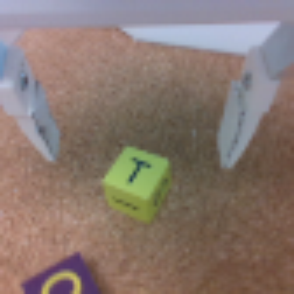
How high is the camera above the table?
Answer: approx. 0.238 meters
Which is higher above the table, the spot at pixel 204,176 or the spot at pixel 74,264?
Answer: the spot at pixel 74,264
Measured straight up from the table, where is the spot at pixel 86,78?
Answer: approx. 0.000 meters
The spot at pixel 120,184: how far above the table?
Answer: approx. 0.036 meters
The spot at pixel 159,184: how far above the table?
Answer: approx. 0.031 meters
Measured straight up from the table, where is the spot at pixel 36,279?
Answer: approx. 0.034 meters
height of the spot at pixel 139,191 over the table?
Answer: approx. 0.035 meters
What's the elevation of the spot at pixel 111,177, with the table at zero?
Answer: approx. 0.036 meters
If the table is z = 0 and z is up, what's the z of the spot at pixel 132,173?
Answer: approx. 0.035 meters
